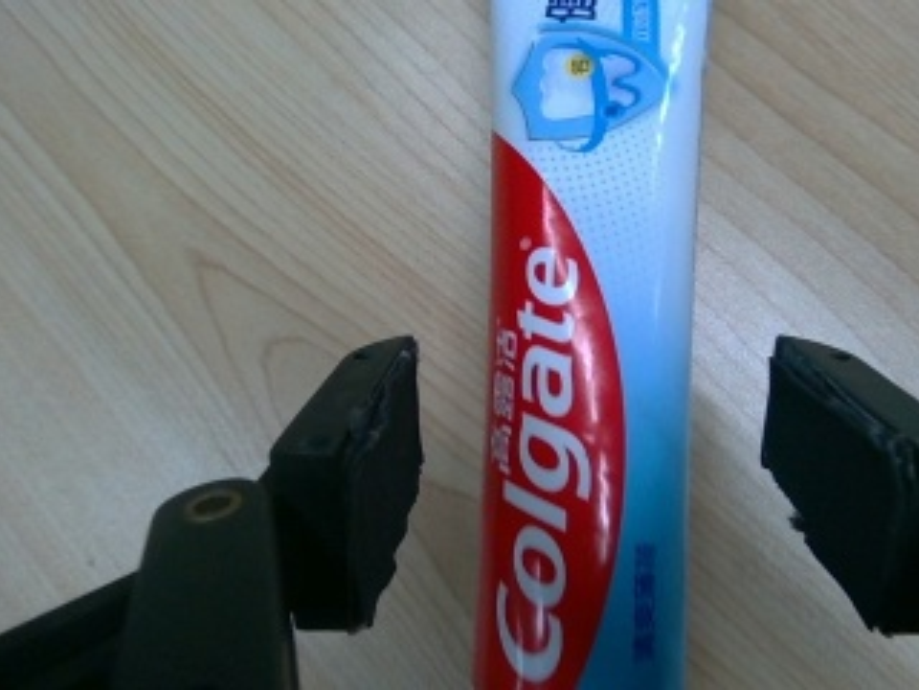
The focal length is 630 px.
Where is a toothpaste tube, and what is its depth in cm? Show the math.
Location: (595, 58)
Endpoints: (492, 342), (687, 347)
Size in pixels = sqrt((687 - 492)^2 + (347 - 342)^2) = 195 px
Real size: about 3.5 cm
Depth = focal length * real size / size in pixels = 630 * 3.5 / 195 = 11.3 cm
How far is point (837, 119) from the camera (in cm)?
14.4
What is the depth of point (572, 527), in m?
0.102
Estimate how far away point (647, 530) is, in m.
0.104
